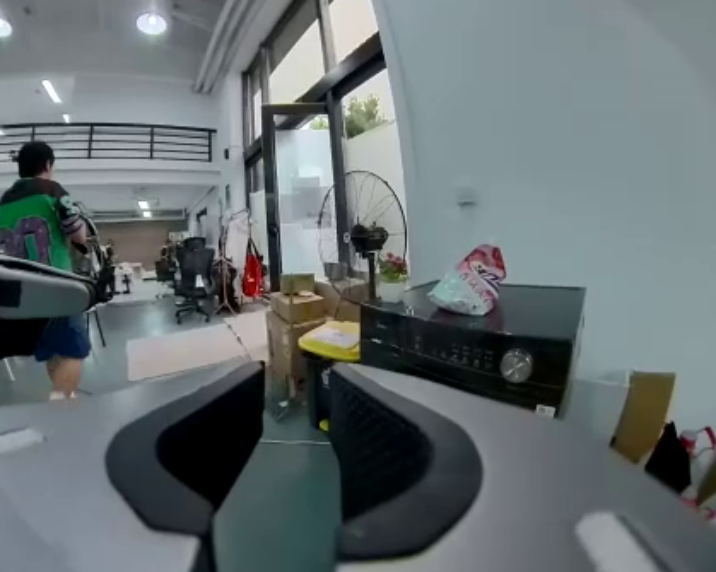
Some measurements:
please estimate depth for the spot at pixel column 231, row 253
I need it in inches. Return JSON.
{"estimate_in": 130.0}
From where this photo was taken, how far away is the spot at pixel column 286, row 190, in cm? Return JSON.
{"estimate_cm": 220.9}
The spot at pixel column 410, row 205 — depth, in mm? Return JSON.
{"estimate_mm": 1481}
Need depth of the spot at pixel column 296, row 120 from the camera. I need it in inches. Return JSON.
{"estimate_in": 86.8}
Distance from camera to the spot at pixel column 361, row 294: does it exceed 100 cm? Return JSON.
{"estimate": true}
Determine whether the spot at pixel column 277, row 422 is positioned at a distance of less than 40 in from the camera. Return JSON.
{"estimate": false}
